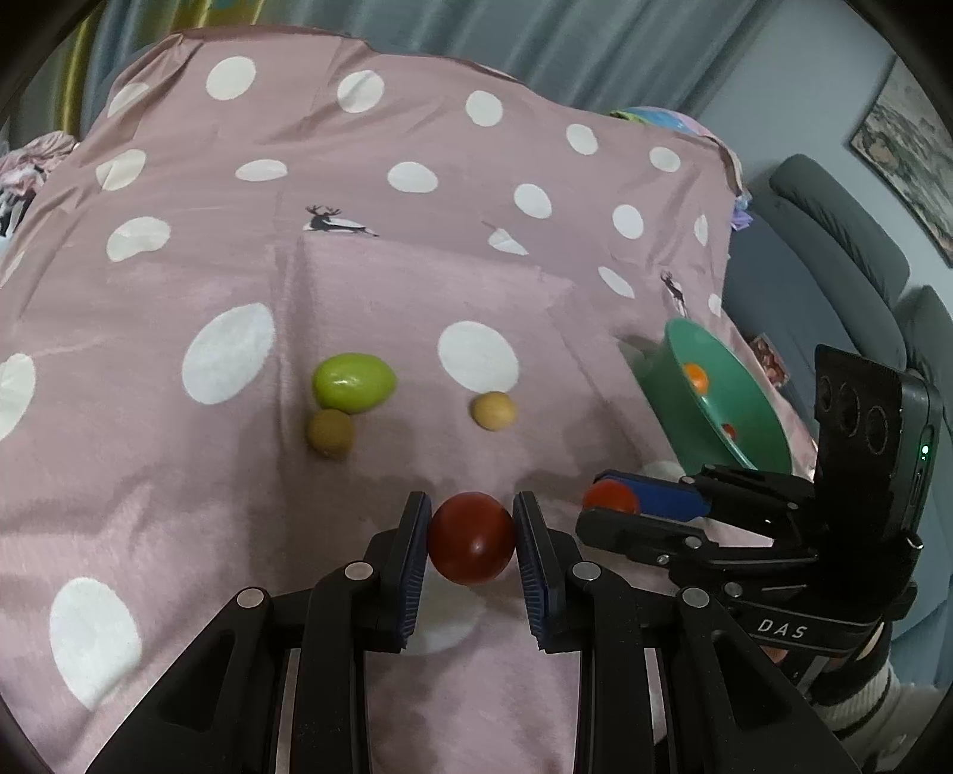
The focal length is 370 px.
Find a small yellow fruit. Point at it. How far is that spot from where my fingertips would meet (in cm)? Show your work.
Where the fingertips would meet: pixel (472, 502), depth ≈ 13.1 cm
Small yellow fruit: pixel (494, 409), depth ≈ 23.6 cm
Ahead = object depth − fingertip depth = 23.6 − 13.1 = 10.5 cm
Right of the fingertips ≈ 1.4 cm
Down from the fingertips ≈ -3.3 cm
Total distance = √(ahead² + right² + down²) = √(10.5² + 1.4² + (-3.3)²) = 11.1 cm
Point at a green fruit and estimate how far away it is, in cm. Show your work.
Position in the image: (349, 383)
Opposite edges: (354, 353), (354, 413)
Size in pixels = 413 − 353 = 60 px
Real size ≈ 3.3 cm
Distance from the camera = focal length × real size / size in pixels = 370 × 3.3 / 60 = 20.4 cm
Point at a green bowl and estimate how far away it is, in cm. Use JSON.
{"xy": [693, 417], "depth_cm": 24.7}
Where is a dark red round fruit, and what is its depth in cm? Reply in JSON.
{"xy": [471, 536], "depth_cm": 10.3}
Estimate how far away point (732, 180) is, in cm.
54.0
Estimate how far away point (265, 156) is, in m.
0.336
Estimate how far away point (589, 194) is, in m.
0.548
